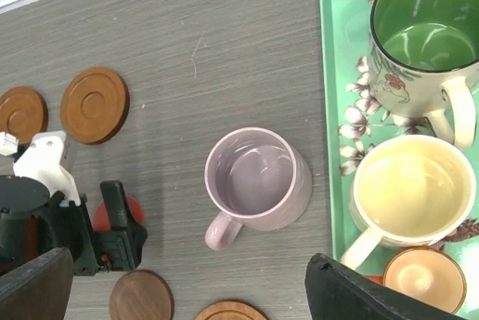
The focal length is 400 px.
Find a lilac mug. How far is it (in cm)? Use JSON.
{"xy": [258, 174], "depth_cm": 46.7}
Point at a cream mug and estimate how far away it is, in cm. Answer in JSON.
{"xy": [414, 181], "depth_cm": 40.1}
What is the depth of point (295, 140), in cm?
45.8
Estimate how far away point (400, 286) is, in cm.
35.8
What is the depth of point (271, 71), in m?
0.48
